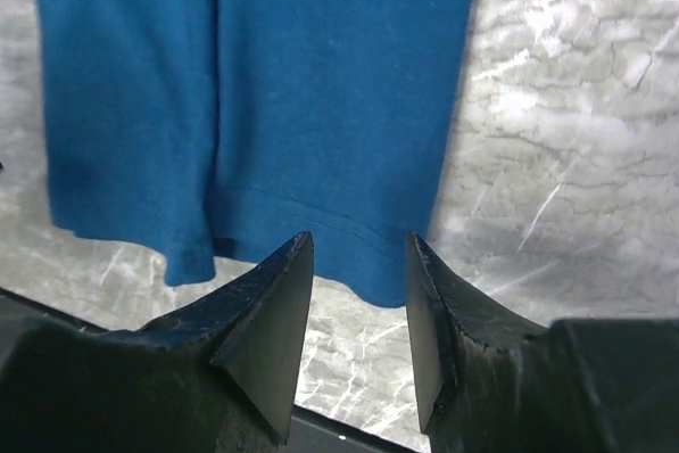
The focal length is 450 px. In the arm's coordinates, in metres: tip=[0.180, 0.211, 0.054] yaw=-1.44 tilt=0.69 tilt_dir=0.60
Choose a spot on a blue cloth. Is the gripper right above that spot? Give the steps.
Blue cloth: at (251, 75)
Spot straight below the gripper: (394, 211)
Offset right in the image ≈ -0.064 m
Offset up in the image ≈ 0.054 m
Image right, in the arm's axes = (cos(yaw), sin(yaw)) = (cos(-1.44), sin(-1.44)) = (0.130, -0.991)
Image up, in the arm's axes = (-sin(yaw), cos(yaw)) = (0.991, 0.130)
Move = offset right × image right + offset up × image up = -0.064 × (0.130, -0.991) + 0.054 × (0.991, 0.130) = (0.045, 0.070) m
Goal = tip + move = (0.180, 0.211) + (0.045, 0.070) = (0.225, 0.281) m
Distance to move = √(0.045² + 0.070²) = 0.083 m
Lined up (within 0.02 m)? 0.083 ≥ 0.02, so no
